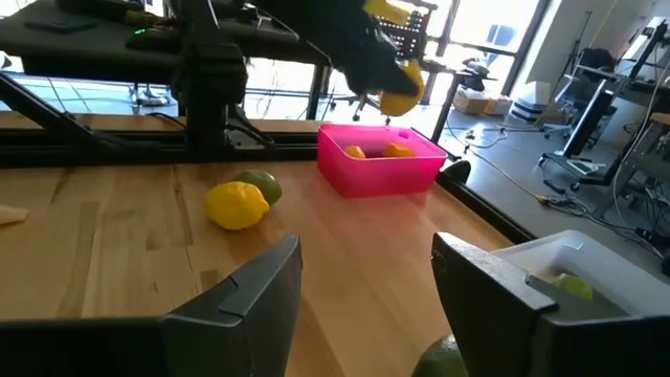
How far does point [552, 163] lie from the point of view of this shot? Looks like 366.9 cm.
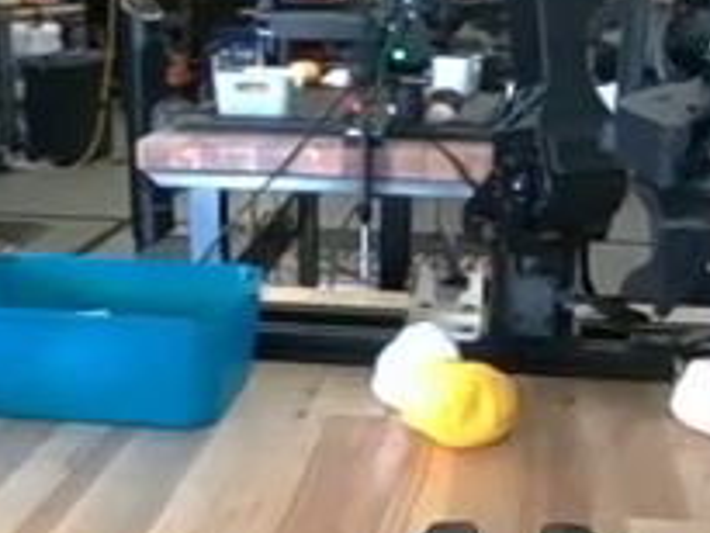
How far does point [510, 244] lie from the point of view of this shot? Looks like 72.0 cm.
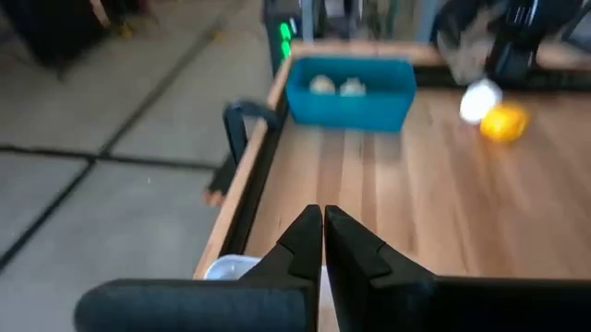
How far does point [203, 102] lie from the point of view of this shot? Looks like 205.9 cm.
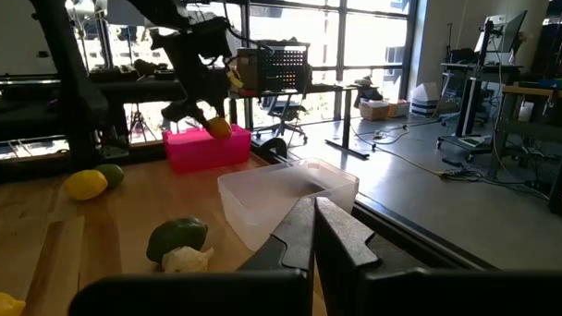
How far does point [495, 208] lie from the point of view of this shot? Looks like 227.0 cm.
